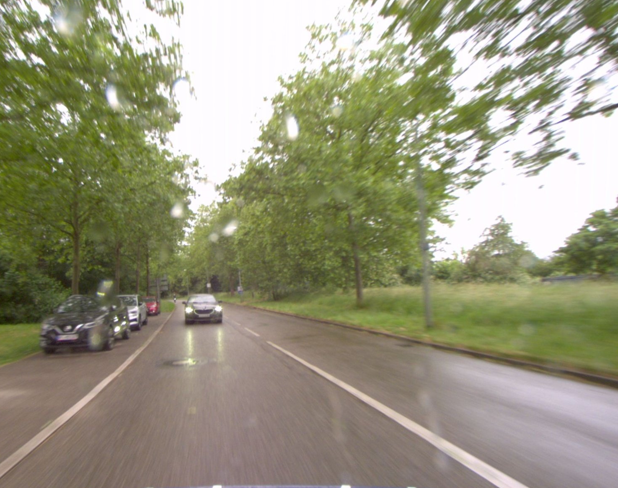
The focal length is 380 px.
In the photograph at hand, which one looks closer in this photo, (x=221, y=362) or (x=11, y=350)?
(x=221, y=362)

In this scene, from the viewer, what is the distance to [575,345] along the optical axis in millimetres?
8819

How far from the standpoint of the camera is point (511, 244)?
64.0 m

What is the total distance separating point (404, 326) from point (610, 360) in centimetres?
656

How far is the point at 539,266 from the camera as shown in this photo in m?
68.2

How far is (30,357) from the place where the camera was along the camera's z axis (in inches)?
343

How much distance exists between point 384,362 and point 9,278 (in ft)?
65.4

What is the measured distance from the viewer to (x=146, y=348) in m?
10.3

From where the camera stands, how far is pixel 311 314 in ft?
64.4

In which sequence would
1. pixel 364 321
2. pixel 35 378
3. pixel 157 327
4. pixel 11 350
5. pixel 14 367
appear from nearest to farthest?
pixel 35 378, pixel 14 367, pixel 11 350, pixel 364 321, pixel 157 327

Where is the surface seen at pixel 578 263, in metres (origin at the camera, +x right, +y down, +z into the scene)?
(22.05, 2.14, 39.33)

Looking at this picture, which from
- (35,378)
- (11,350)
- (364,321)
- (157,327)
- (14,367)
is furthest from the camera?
(157,327)

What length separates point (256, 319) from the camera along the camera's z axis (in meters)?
20.1

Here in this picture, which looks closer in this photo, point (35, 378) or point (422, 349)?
point (35, 378)

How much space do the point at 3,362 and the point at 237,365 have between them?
5942 mm

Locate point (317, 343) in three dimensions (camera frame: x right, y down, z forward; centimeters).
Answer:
(15, 298, 1150)

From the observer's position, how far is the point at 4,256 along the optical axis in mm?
18630

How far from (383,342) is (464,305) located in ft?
11.3

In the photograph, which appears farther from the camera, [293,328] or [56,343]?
[293,328]

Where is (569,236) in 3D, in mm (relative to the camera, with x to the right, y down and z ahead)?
(20583, -141, 38171)

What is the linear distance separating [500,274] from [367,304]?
42.4m

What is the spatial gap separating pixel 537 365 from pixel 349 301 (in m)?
15.6

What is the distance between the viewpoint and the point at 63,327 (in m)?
8.27
